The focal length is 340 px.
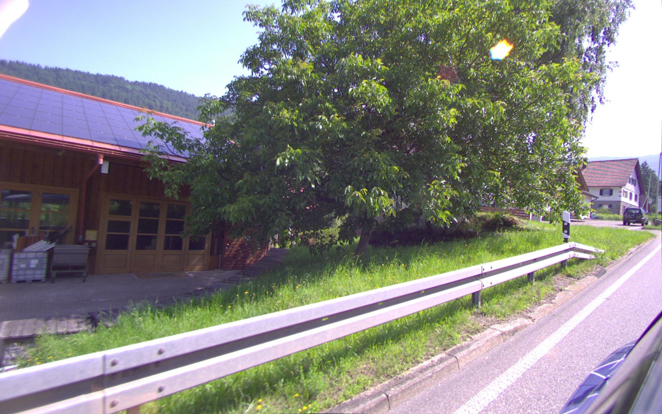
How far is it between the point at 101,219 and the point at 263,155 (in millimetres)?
10788

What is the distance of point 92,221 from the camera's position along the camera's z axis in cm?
1516

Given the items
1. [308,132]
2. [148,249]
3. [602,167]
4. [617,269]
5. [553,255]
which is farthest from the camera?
[602,167]

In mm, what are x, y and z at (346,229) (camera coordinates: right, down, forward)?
(529, 684, 9186)

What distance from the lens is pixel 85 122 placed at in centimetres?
1425

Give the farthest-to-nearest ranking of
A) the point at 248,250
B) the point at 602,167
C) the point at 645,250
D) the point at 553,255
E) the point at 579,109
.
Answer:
the point at 602,167, the point at 248,250, the point at 579,109, the point at 645,250, the point at 553,255

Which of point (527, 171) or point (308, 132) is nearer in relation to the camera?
point (308, 132)

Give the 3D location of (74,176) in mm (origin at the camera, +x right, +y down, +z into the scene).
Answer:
(-10820, -1076, 14681)

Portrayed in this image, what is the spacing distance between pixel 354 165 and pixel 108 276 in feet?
44.2

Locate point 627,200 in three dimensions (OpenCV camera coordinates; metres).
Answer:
(56.11, -0.43, 63.81)

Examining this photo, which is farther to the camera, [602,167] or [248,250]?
[602,167]

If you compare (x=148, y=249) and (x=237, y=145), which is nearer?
(x=237, y=145)

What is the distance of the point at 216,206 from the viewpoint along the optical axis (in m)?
9.96

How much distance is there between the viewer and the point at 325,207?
1005cm

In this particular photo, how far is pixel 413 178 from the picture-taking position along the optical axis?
767cm

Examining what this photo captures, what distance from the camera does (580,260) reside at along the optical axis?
7.81m

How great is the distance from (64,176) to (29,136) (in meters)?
4.36

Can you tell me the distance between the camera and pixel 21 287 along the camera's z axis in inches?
486

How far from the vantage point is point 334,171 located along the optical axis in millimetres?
7588

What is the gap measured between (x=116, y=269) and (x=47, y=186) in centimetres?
433

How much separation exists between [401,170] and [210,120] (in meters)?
5.00

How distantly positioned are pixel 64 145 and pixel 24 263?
16.5ft

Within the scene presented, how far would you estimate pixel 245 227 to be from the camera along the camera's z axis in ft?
31.0
